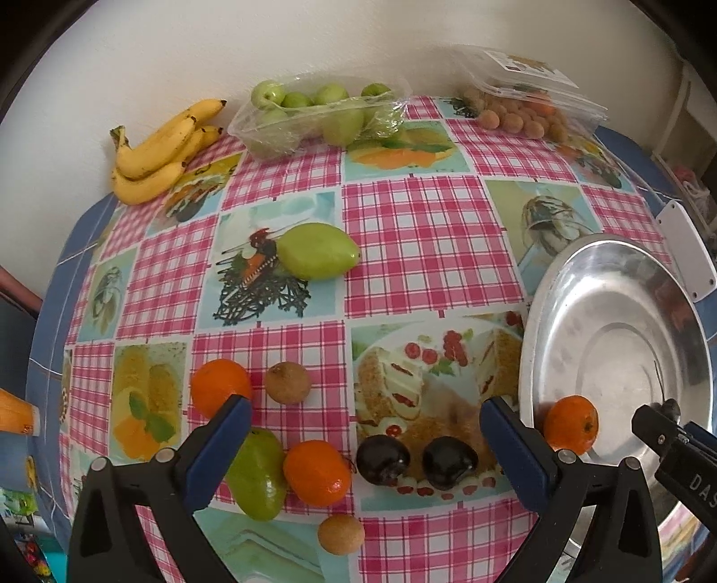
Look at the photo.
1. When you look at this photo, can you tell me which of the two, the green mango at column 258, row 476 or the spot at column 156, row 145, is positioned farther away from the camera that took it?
The spot at column 156, row 145.
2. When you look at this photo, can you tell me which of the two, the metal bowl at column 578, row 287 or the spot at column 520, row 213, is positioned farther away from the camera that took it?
The spot at column 520, row 213.
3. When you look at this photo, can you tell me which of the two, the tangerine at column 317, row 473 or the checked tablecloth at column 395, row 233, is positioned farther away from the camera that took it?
The checked tablecloth.
